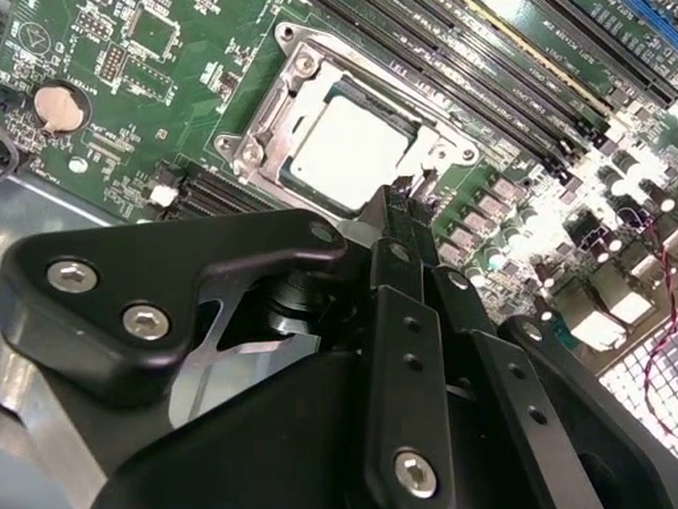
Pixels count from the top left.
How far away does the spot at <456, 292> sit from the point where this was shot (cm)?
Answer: Approximately 12 centimeters.
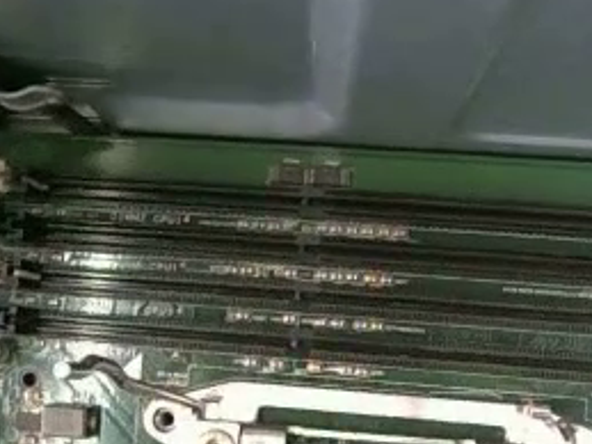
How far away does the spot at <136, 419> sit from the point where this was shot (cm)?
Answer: Approximately 20 centimeters.
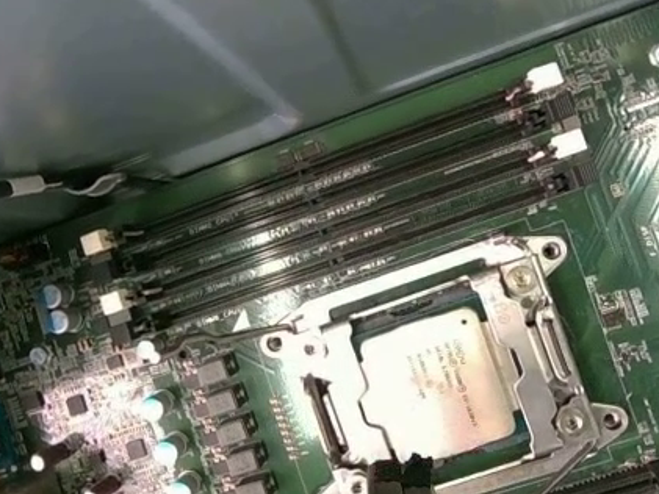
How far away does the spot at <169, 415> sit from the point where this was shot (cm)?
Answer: Approximately 21 centimeters.
